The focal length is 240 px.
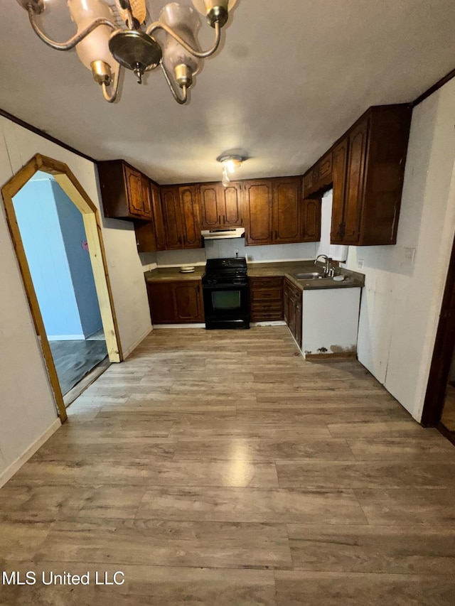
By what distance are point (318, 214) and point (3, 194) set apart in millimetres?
3838

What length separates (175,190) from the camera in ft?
13.0

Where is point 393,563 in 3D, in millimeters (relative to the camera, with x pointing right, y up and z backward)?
(758, -1191, -1089)

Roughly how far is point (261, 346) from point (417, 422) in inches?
70.0

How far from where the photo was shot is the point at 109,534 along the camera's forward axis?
4.09ft

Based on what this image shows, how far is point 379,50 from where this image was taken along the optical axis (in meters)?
1.24

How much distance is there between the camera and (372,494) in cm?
138

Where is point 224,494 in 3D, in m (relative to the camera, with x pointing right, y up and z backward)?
(-0.02, -1.13, -1.41)

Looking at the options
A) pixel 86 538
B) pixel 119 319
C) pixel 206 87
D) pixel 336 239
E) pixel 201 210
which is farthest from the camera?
pixel 201 210

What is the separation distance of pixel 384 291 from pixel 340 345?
865 millimetres

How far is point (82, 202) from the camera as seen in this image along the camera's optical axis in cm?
258

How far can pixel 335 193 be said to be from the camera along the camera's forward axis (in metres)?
2.50

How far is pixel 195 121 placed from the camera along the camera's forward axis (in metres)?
1.88

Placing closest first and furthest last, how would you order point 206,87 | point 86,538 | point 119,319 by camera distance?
point 86,538, point 206,87, point 119,319

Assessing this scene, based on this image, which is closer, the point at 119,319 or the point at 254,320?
the point at 119,319

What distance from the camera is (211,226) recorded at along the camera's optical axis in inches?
159

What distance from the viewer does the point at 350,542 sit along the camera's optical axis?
117cm

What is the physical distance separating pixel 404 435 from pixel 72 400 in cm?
289

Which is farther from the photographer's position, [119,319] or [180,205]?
[180,205]

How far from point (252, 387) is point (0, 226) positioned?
2408mm

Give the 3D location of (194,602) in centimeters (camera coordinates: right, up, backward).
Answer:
(-14, -126, -100)

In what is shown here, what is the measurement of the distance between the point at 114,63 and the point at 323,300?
2.52 m

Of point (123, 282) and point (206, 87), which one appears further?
point (123, 282)
